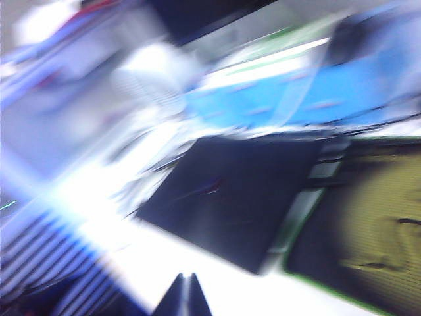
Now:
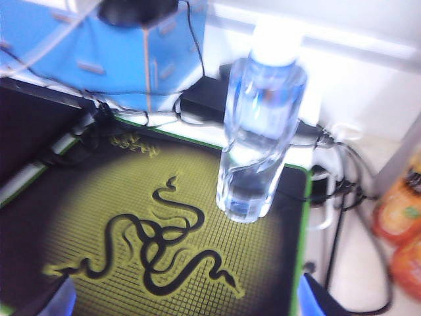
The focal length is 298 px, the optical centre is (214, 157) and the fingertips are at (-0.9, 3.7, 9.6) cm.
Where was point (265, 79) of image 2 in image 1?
out of view
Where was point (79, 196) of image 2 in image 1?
[351, 207]
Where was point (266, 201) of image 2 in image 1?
out of view
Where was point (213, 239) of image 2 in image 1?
out of view
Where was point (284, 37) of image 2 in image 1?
out of view
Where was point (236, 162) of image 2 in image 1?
out of view
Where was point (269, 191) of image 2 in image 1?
out of view
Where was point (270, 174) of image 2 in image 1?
out of view
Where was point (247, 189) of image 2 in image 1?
out of view
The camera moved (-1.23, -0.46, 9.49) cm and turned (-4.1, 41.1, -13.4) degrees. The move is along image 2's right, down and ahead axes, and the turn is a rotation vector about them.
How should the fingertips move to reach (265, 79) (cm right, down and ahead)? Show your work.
Same point in image 1: out of view, so can't triangulate
Estimated depth ≈ 20.6 cm
Right of the camera = (x - centre x) * depth / focal length = (265 - 214) * 20.6 / 298 = 3.5 cm
Down from the camera = (y - centre y) * depth / focal length = (79 - 157) * 20.6 / 298 = -5.4 cm
Offset = (right, down, depth) - fingertips = (3.5, -5.4, 20.6) - (-0.9, 3.7, 9.6) = (4.4, -9.1, 11.0) cm
Between the fingers? no
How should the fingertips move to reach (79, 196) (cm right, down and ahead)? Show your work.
Same point in image 1: (351, 207)
Lens distortion: too large to triangulate
Estimated depth ≈ 30.3 cm
Right of the camera = (x - centre x) * depth / focal length = (79 - 214) * 30.3 / 298 = -13.7 cm
Down from the camera = (y - centre y) * depth / focal length = (196 - 157) * 30.3 / 298 = 4.0 cm
Offset = (right, down, depth) - fingertips = (-13.7, 4.0, 30.3) - (-0.9, 3.7, 9.6) = (-12.8, 0.3, 20.7) cm
Between the fingers? no
